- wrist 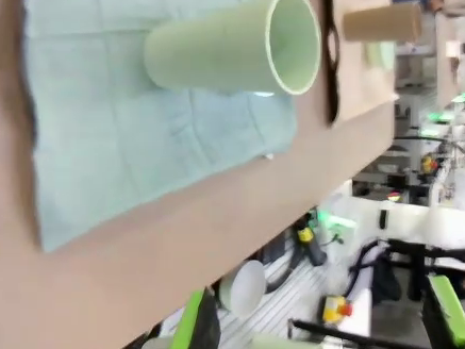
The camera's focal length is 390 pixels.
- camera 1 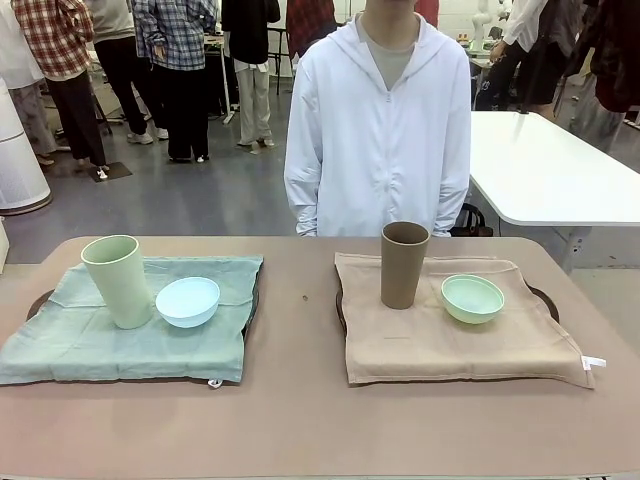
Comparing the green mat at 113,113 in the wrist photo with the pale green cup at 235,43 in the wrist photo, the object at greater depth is the green mat.
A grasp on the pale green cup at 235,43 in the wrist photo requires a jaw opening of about seven centimetres.
